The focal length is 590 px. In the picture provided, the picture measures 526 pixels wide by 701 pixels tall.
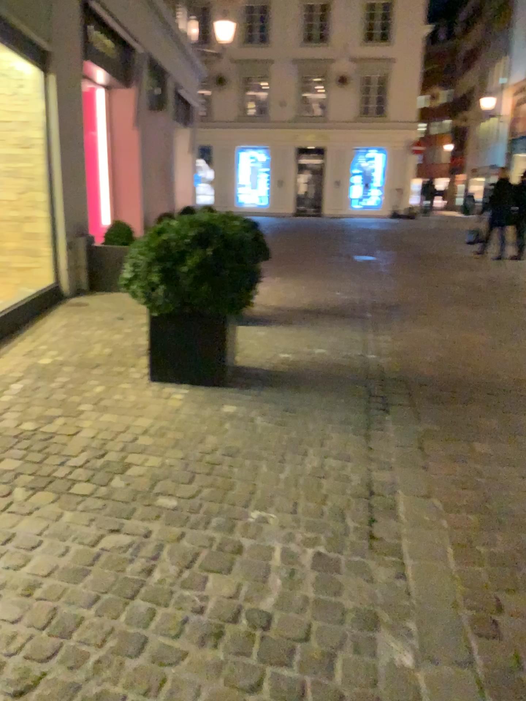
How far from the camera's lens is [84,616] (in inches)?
66.0

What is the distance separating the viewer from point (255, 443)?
9.48 ft

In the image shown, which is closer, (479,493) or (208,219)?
(479,493)

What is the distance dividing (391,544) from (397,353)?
2.47 m

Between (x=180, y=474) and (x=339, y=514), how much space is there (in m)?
0.71

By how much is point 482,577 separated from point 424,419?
1.35 m

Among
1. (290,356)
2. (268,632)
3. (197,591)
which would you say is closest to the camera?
(268,632)

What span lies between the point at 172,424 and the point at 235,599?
4.43 feet

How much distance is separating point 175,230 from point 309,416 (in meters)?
1.34

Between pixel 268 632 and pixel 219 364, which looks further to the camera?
pixel 219 364

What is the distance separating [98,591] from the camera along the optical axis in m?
1.77

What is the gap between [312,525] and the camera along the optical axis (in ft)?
7.27

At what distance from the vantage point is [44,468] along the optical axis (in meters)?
2.50

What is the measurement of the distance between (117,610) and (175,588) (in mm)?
187

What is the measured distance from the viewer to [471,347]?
15.0 feet

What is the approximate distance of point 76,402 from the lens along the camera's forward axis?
324 cm

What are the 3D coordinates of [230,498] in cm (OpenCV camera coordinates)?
(-13, 63, 237)

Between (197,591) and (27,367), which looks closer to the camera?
(197,591)

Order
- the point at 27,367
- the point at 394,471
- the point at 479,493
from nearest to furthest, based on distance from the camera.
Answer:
the point at 479,493 < the point at 394,471 < the point at 27,367

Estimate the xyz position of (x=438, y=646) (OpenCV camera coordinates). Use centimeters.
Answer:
(50, 86, 167)

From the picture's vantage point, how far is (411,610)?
1803 mm

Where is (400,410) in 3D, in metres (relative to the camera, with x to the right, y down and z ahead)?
(0.80, 0.39, 3.37)

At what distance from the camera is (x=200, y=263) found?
3.30 metres
